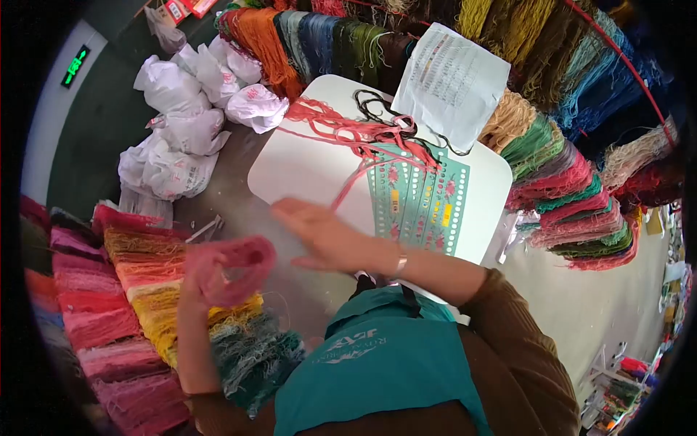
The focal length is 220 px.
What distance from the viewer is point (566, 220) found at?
0.477 m

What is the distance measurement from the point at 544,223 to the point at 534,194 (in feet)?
0.425

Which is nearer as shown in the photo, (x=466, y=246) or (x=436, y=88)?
(x=436, y=88)

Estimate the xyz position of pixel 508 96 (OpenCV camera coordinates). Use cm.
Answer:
(31.0, -24.7, 34.8)

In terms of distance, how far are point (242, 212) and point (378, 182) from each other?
52.69 inches

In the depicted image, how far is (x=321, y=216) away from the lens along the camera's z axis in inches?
12.20

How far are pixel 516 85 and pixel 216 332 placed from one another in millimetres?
1143

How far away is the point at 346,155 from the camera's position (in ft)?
1.589

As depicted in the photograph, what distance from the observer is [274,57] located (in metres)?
0.628

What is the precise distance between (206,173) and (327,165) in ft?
5.073

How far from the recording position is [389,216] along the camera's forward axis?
0.468 metres

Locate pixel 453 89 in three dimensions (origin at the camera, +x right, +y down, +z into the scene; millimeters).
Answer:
(194, -259, 388)

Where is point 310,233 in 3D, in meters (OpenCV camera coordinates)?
(-0.069, 0.028, 0.299)

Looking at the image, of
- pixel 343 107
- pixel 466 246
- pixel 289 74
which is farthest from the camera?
pixel 289 74

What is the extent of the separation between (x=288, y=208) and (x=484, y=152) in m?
0.458

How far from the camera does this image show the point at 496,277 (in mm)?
284

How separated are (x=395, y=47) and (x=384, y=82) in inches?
5.43

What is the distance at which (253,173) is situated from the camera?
1.619 ft

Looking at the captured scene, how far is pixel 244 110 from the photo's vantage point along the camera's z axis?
1.413m

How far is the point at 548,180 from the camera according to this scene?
432 mm

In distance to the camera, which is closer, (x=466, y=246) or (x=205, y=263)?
(x=205, y=263)

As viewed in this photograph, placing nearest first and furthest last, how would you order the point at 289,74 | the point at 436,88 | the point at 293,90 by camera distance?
the point at 436,88 < the point at 289,74 < the point at 293,90

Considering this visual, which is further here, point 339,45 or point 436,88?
point 339,45
